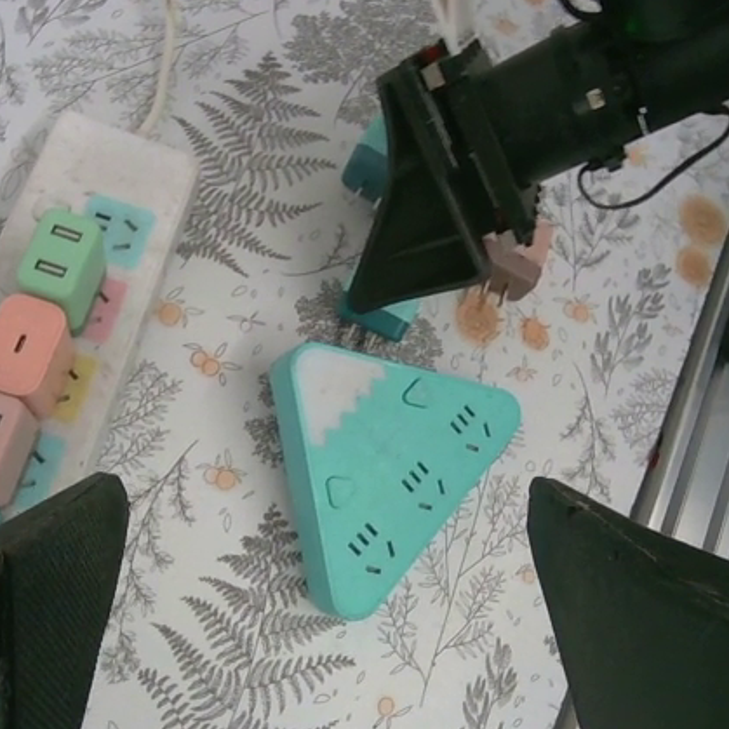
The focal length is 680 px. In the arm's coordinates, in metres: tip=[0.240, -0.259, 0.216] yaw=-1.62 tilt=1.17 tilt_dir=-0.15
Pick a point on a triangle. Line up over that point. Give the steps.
Triangle: at (388, 441)
Spot straight below the gripper: (240, 557)
Error right in the image ≈ 0.069 m
Error up in the image ≈ 0.055 m
Image right, in the arm's axes = (cos(yaw), sin(yaw)) = (cos(-1.62), sin(-1.62)) = (-0.049, -0.999)
Image up, in the arm's axes = (-sin(yaw), cos(yaw)) = (0.999, -0.049)
Move = error right × image right + error up × image up = 0.069 × (-0.049, -0.999) + 0.055 × (0.999, -0.049) = (0.052, -0.072) m
New position = tip + move = (0.240, -0.259) + (0.052, -0.072) = (0.292, -0.331) m
Length of the move = √(0.052² + (-0.072)²) = 0.089 m
Already lined up (within 0.02 m)? 0.089 ≥ 0.02, so no
